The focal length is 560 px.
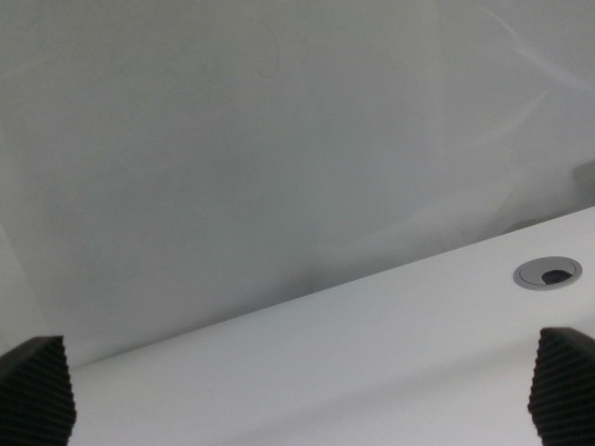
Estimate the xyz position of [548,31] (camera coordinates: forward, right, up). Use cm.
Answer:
(60.3, 26.5, 20.3)

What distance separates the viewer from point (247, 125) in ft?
1.870

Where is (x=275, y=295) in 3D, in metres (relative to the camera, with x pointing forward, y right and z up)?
(0.640, -0.025, -0.083)

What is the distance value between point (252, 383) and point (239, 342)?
0.073m

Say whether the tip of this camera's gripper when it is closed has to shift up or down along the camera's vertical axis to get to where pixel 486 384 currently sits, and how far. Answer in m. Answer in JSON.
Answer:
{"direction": "down", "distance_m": 0.088}

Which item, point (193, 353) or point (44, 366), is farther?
point (193, 353)

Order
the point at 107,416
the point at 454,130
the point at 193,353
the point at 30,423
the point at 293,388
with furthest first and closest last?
the point at 454,130, the point at 193,353, the point at 107,416, the point at 293,388, the point at 30,423

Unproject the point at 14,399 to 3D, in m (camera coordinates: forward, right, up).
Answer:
(0.093, -0.047, -0.029)

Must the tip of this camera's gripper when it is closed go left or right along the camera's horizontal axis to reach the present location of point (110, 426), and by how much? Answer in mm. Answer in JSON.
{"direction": "left", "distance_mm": 173}

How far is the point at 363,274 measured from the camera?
65.1 centimetres

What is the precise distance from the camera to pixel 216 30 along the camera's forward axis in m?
0.536

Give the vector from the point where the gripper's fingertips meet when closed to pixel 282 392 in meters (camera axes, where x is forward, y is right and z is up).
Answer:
(0.358, -0.017, -0.112)

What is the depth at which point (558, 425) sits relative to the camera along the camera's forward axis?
113 mm

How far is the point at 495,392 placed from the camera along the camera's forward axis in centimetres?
41.0

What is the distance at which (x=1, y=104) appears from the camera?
52.6 cm

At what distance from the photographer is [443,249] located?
0.660 meters

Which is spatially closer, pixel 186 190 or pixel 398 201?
pixel 186 190

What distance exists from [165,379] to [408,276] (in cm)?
26.9

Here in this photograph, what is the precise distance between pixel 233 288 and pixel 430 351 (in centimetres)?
24.3

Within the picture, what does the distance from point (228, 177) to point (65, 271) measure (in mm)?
201

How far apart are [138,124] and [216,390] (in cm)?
26.7

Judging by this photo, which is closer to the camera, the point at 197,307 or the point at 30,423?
the point at 30,423

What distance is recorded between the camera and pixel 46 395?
10.4 centimetres

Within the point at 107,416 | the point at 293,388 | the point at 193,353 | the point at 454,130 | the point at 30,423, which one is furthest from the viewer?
the point at 454,130

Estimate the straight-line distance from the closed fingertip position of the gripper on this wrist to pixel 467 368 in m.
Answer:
0.355

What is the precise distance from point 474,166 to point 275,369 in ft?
1.044

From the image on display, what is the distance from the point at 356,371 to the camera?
0.474 meters
